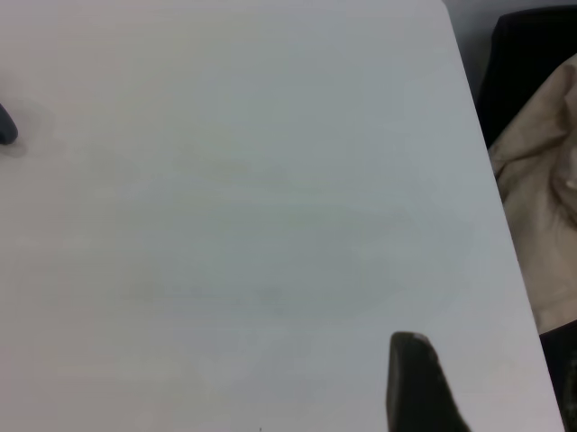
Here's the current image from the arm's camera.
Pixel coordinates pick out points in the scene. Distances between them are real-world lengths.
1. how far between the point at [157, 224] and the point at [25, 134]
17.6 cm.
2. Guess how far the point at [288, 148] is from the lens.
59.1 cm.
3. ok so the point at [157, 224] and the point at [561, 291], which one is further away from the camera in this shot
The point at [561, 291].
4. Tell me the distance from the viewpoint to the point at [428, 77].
65.9 cm.
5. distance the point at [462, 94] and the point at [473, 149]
8.2 cm.
